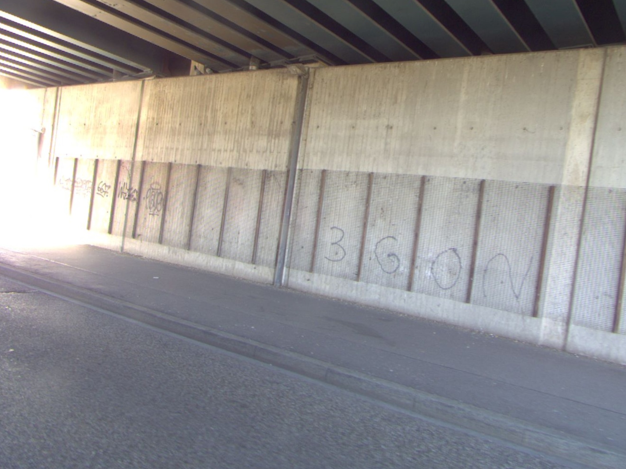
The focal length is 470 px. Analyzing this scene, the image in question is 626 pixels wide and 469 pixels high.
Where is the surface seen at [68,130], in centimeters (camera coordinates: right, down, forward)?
(-746, -306, 1472)

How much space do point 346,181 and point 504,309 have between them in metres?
3.70

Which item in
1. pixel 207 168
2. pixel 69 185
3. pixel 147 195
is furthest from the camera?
pixel 69 185

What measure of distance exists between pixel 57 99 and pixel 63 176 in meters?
2.52

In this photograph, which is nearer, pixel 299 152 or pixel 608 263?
pixel 608 263

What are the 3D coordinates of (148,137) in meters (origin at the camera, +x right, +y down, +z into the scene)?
(-4.33, -2.46, 12.60)

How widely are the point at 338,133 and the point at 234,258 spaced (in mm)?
3612

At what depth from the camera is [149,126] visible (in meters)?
12.6

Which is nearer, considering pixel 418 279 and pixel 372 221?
pixel 418 279

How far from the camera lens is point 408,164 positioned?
843cm

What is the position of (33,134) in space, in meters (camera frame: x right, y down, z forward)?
(-9.07, -3.11, 15.69)

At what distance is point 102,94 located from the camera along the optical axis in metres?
14.0

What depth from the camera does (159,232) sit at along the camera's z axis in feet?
39.9

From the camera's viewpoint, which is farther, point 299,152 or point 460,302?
point 299,152

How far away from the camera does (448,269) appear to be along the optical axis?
26.0ft

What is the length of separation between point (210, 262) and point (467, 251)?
599cm

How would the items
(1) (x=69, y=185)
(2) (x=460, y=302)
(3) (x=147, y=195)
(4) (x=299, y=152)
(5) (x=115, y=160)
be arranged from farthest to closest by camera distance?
(1) (x=69, y=185) > (5) (x=115, y=160) > (3) (x=147, y=195) > (4) (x=299, y=152) > (2) (x=460, y=302)

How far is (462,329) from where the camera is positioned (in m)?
7.61

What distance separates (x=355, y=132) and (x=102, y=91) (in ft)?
28.4

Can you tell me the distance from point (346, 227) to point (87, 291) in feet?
15.1

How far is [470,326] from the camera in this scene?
7.65m

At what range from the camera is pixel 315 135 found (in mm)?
9647

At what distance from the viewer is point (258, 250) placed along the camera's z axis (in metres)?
10.2
